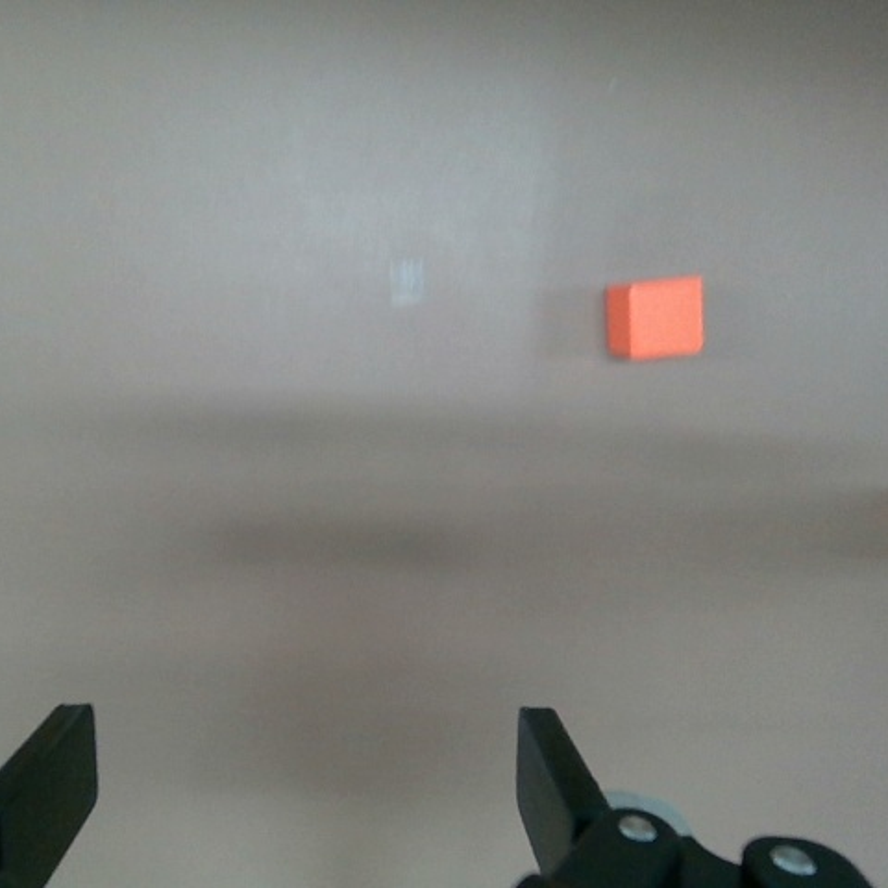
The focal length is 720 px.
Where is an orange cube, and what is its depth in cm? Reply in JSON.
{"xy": [653, 315], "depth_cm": 48.8}
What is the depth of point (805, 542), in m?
0.57
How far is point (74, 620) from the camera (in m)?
0.59
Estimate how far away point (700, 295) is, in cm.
48.7
